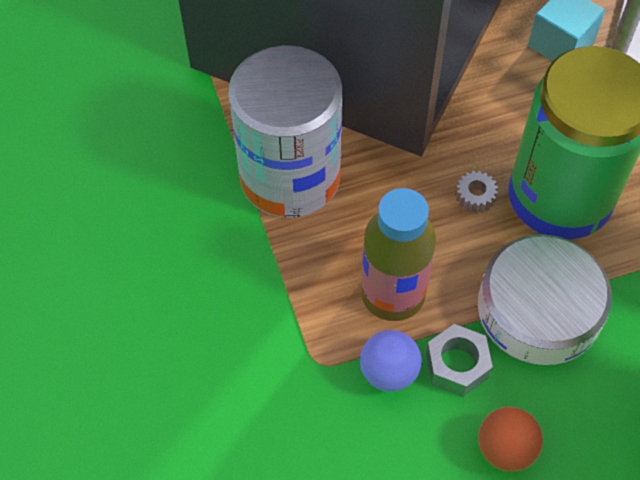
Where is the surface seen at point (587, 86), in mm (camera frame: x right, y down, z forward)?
(167, -96, 645)

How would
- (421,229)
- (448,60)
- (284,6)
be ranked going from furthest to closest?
(448,60), (284,6), (421,229)

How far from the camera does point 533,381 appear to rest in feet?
2.260

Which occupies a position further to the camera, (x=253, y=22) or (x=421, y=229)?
(x=253, y=22)

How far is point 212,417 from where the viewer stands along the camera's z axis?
67.8 cm

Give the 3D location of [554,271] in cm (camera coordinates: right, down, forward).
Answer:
(15.6, 2.1, 68.8)

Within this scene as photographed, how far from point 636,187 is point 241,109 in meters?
0.303

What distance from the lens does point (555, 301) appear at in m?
0.677

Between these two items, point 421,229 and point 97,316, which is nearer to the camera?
point 421,229

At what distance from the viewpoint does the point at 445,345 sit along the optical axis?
2.251 feet

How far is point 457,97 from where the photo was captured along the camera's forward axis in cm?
80.3

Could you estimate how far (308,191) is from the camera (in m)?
0.719

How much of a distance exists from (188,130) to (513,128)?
24.8cm

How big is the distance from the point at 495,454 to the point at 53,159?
15.37 inches

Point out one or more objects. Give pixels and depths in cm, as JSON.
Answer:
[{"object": "cube", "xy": [565, 26], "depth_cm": 78.7}, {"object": "jar", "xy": [578, 143], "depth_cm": 64.3}]

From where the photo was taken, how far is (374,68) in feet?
2.341

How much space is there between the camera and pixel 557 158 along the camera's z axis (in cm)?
65.9

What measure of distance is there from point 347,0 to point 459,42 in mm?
168
